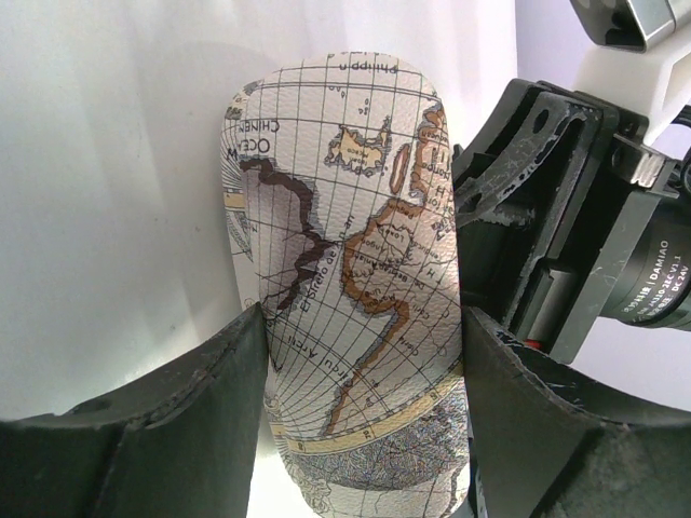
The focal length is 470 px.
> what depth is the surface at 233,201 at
I'd estimate 13.6 cm.
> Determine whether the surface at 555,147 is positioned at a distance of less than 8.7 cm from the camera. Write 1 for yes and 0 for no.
0
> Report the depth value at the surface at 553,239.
Close to 14.5 cm.
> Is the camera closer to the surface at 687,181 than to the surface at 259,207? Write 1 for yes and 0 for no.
0
